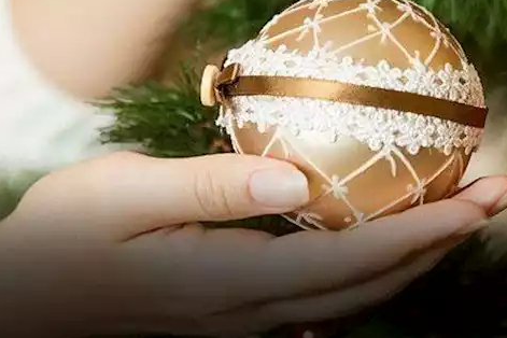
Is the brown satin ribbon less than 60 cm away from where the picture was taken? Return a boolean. True
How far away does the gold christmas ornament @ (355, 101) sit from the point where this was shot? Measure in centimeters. 47.4 cm
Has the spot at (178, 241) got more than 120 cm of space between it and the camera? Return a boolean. False
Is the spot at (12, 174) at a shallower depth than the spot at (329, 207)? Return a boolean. False
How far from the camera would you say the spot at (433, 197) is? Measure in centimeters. 49.7 cm
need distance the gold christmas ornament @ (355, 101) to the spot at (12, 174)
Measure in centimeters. 18.9 cm
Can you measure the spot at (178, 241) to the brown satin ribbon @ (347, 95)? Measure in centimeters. 10.2 cm
